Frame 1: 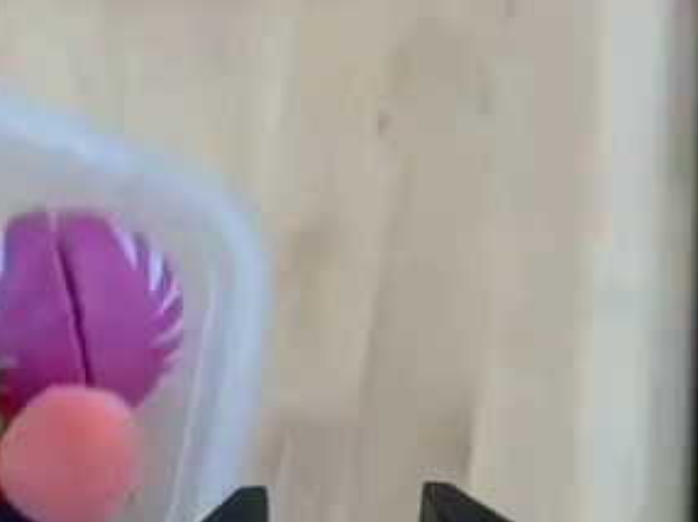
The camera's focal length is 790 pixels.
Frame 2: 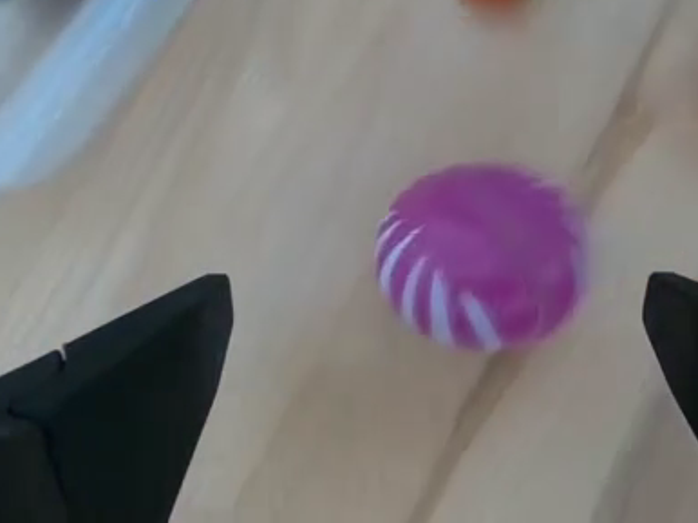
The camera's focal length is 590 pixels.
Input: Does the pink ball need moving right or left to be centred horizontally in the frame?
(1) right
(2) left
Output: 2
